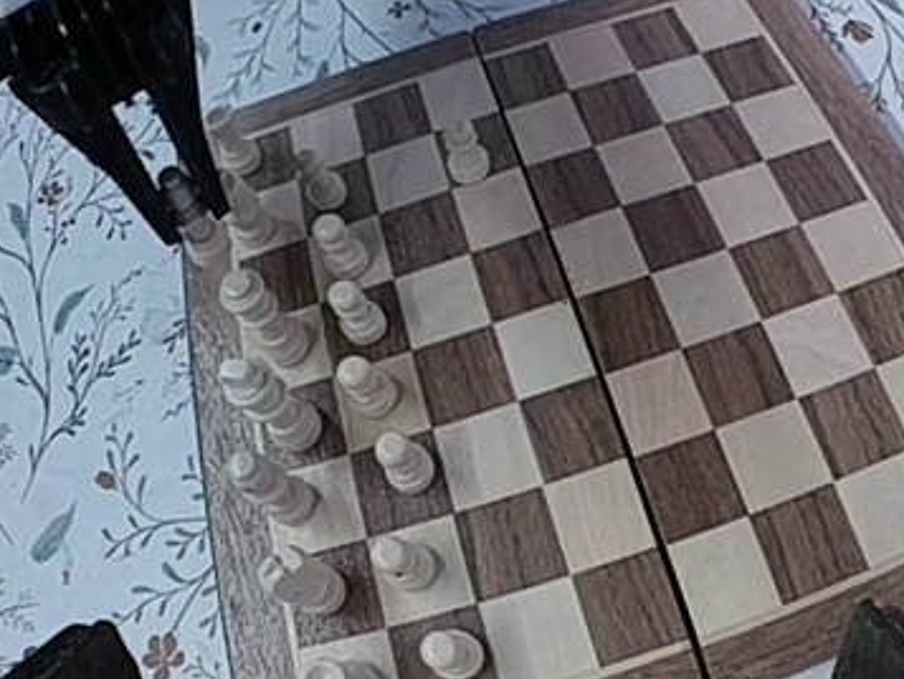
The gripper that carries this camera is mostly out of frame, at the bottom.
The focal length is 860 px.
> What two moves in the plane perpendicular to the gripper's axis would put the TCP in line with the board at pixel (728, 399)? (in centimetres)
Right by 8.4 cm and down by 7.5 cm.
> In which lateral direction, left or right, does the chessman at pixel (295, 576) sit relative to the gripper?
Left.
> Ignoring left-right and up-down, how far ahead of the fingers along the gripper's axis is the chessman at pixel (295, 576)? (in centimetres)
Approx. 11.6 cm.
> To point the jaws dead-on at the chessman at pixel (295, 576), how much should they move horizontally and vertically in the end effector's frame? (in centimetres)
Left by 5.3 cm and down by 11.0 cm.
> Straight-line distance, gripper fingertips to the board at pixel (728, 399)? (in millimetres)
Approx. 194 mm.
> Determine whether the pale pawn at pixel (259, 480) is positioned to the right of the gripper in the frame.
Nope.
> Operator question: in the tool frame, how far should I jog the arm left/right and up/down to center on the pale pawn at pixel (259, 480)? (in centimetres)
Left by 7.0 cm and down by 10.2 cm.
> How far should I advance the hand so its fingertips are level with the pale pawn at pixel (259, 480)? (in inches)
Approx. 5.9 in.
